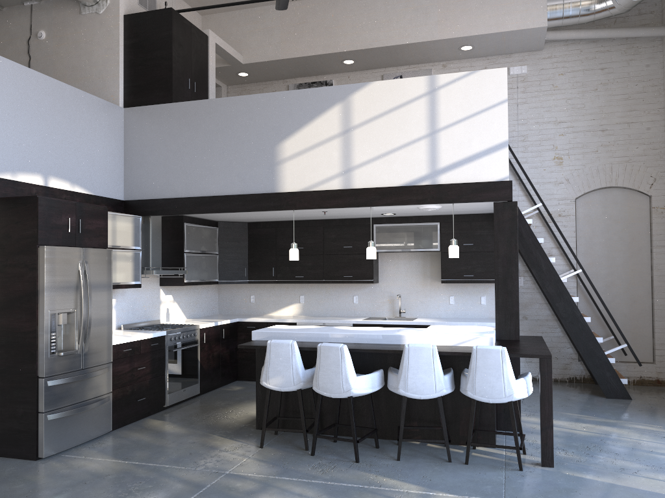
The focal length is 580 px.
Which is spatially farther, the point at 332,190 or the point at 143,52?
the point at 143,52

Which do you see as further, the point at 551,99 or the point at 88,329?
the point at 551,99

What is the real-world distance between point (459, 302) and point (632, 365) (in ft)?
7.83

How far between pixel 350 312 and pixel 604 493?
188 inches

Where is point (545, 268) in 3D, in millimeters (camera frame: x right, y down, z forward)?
(2620, 134, 7072)

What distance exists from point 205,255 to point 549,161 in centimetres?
494

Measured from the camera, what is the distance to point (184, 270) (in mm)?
7106

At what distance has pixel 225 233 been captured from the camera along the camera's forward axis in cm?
834

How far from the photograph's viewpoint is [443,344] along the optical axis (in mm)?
5108

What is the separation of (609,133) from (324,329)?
496cm

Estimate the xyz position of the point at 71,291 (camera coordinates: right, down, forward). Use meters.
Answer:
(-2.27, 0.29, 5.02)

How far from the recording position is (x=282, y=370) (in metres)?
4.96

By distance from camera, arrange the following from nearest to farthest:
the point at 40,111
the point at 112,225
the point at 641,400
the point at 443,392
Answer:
the point at 443,392
the point at 40,111
the point at 112,225
the point at 641,400

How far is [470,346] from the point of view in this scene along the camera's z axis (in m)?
5.02

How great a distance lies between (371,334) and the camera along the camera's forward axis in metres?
5.30

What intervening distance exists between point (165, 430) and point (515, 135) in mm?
5973

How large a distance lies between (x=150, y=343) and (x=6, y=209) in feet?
6.67

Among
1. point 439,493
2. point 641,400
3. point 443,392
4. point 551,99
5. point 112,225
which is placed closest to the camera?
point 439,493

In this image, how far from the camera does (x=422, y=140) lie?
5.78m

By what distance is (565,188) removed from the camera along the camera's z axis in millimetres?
7918

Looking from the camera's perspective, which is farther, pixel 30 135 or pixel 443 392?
pixel 30 135

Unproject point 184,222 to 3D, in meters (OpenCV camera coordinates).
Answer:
(-1.91, -0.45, 7.44)

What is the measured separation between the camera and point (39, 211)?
4783 millimetres
